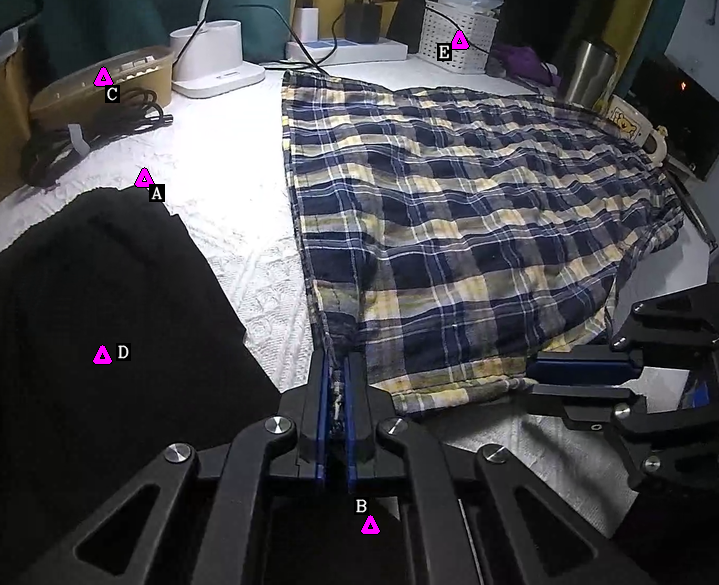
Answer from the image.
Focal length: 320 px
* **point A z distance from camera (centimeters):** 18.1
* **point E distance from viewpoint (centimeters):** 36.3
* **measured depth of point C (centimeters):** 17.9
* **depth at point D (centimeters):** 10.1
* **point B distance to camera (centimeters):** 9.6
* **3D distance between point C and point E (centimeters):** 48.0
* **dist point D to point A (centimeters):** 14.4
